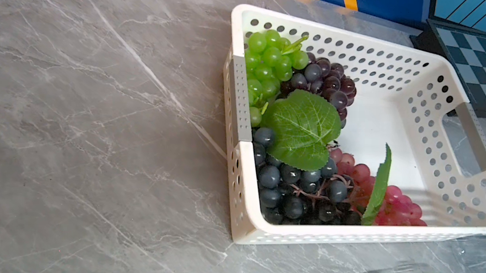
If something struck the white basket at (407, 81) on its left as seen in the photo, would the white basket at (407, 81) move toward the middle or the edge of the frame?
The edge
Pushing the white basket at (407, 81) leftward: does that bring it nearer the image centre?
Yes
